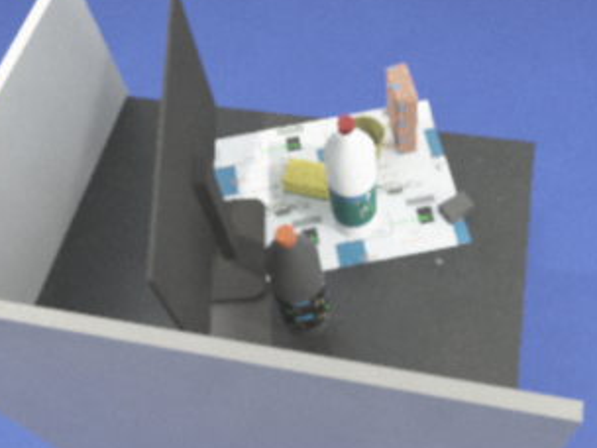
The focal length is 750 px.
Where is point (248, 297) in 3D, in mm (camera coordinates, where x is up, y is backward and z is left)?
(-135, -1393, 93)

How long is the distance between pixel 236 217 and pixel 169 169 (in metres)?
0.411

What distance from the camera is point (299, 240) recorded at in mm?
1129

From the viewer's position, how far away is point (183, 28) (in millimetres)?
1249

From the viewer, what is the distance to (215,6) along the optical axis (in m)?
2.854

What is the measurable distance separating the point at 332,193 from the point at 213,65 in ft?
4.986

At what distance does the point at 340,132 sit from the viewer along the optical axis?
1.193m

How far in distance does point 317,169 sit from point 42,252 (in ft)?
1.806

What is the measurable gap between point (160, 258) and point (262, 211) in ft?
1.662

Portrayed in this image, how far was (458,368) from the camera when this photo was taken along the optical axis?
1.291m

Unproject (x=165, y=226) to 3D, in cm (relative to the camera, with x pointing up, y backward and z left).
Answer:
(-0.3, -103.3, 18.2)

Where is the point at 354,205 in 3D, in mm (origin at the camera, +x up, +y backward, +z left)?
(34, -1330, -100)

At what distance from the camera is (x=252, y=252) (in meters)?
1.437

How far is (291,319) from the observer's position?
128.4 centimetres

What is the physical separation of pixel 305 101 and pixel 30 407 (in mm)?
1538

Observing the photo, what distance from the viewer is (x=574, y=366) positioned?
2.017 m

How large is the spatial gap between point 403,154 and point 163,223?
64.8 cm

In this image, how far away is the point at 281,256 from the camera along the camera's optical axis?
112.6cm
